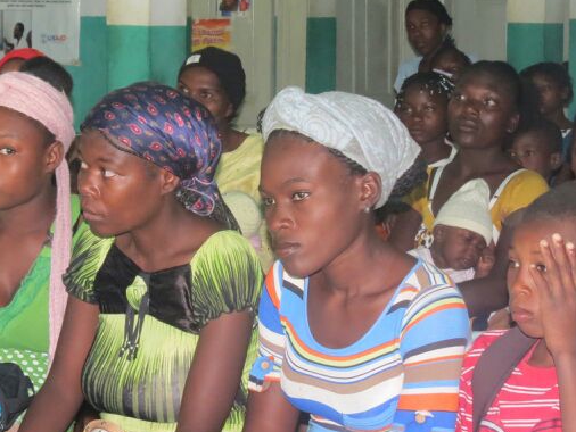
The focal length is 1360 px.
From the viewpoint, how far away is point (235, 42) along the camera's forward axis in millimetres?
9163

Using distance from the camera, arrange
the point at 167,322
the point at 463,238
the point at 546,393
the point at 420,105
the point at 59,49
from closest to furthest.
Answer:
the point at 546,393
the point at 167,322
the point at 463,238
the point at 420,105
the point at 59,49

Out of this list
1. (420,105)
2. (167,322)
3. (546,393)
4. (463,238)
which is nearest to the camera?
(546,393)

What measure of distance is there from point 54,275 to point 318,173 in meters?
0.93

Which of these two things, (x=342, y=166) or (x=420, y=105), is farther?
(x=420, y=105)

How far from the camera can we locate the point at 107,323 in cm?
286

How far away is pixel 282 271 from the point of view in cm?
263

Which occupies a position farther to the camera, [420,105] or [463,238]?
[420,105]

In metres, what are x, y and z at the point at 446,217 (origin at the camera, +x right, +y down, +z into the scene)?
(0.46, 0.00, 3.95)

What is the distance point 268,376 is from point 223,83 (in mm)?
2614

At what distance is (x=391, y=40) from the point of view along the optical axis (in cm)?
1049

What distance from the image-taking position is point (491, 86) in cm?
449

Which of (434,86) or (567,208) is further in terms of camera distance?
(434,86)

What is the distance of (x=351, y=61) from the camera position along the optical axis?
10.1 meters

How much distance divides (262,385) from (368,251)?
338 millimetres

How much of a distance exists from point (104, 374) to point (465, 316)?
817 millimetres

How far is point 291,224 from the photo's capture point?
8.14 feet

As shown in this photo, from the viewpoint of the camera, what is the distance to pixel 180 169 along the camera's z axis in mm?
2830

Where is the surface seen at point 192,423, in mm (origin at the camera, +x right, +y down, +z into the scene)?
(-184, 401, 2627)

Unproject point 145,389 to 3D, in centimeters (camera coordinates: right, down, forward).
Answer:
(-29, 35, 278)

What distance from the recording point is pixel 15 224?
10.7ft

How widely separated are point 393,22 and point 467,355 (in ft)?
27.1

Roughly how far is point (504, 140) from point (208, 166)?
6.30 feet
